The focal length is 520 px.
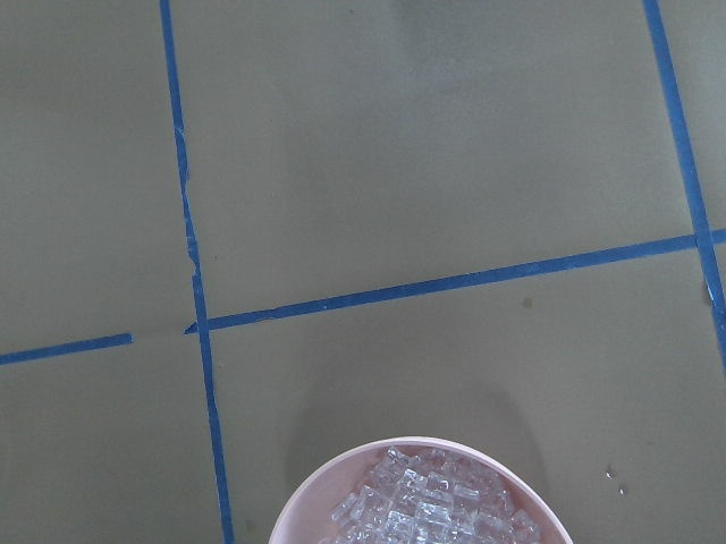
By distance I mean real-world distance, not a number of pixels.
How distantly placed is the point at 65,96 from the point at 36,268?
6.70 inches

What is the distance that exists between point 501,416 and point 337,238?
7.64 inches

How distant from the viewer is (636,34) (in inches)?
15.76

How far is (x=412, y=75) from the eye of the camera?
437 millimetres

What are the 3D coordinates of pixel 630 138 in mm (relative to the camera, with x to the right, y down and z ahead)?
(201, -100, 397)

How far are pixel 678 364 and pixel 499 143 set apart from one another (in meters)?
0.212

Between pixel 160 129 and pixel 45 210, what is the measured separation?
143mm

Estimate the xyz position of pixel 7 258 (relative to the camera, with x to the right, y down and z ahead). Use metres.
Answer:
(-0.354, -0.011, 0.518)

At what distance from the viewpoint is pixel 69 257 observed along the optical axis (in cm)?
50.2

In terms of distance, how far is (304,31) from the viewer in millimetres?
461

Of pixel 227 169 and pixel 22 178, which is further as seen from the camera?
pixel 22 178

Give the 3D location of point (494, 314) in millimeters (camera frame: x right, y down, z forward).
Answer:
(102, 35, 411)

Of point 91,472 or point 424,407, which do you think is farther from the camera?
point 91,472

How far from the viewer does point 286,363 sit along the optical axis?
1.466 feet

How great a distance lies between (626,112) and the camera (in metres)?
0.398

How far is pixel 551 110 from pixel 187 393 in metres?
0.388

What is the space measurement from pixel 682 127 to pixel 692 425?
0.219m

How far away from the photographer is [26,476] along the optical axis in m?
0.498

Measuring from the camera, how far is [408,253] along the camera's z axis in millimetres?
429

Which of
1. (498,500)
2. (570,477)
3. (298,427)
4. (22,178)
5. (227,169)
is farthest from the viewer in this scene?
(22,178)

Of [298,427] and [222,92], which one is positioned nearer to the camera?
[298,427]

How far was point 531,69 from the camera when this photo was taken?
416 millimetres

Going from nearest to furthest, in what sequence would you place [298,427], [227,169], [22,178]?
[298,427], [227,169], [22,178]
